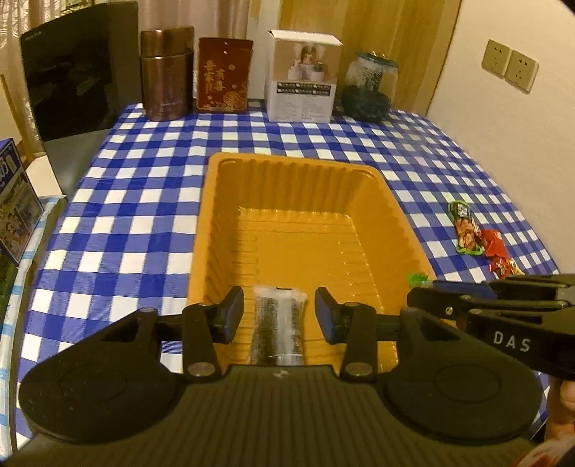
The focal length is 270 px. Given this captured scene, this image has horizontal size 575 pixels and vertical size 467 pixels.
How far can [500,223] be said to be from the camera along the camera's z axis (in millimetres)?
397

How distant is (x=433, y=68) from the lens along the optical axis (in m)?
0.60

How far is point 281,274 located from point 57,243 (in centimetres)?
28.9

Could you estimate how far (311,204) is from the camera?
35.0 centimetres

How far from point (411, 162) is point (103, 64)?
0.79 metres

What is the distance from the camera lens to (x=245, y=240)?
0.31 m

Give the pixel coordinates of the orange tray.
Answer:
[223, 216]

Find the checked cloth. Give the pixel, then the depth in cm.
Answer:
(144, 187), 34.5 cm

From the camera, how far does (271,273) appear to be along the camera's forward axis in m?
0.28

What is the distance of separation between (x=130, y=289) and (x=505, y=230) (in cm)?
61.5

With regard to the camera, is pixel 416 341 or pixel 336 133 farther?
pixel 336 133

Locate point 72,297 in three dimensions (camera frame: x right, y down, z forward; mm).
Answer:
(-219, 75, 215)

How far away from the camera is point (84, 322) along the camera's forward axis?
0.660 feet

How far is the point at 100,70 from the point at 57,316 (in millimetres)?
645

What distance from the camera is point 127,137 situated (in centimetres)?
43.5

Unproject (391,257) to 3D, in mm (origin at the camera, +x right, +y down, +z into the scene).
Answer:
(122, 33, 272)

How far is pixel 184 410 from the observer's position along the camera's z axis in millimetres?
45

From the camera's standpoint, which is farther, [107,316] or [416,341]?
[107,316]
